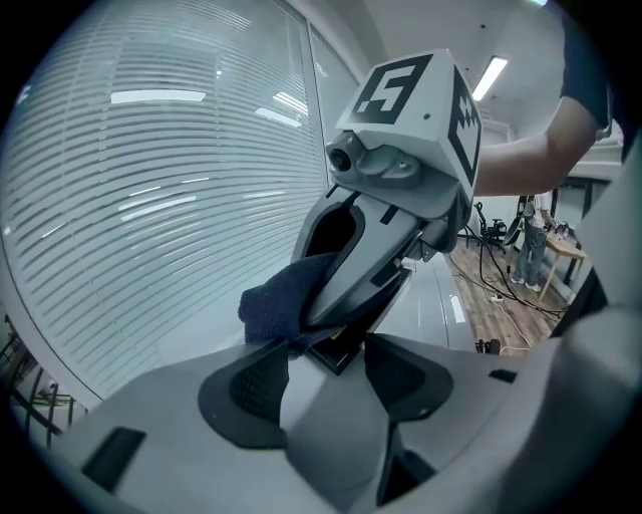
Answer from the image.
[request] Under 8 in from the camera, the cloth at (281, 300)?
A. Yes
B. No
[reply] A.
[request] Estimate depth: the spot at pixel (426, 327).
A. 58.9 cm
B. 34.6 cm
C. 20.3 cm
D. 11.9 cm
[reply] D.
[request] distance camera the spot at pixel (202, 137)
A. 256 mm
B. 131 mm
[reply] A.
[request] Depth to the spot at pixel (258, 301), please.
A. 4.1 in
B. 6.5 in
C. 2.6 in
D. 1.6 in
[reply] A.
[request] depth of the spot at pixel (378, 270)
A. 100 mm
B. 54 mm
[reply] A.
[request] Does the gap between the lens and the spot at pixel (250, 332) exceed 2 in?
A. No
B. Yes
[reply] B.
